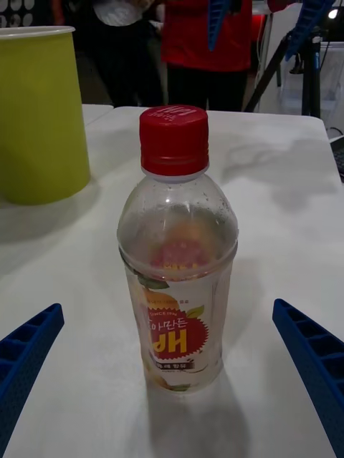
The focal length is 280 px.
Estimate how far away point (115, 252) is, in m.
0.356
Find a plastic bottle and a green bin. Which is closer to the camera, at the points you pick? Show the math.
Plastic bottle: pixel (178, 251), depth ≈ 13.4 cm
Green bin: pixel (36, 114), depth ≈ 37.4 cm
Comparison: 13.4 < 37.4
Answer: plastic bottle
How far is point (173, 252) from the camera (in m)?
0.134
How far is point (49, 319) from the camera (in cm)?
12.8
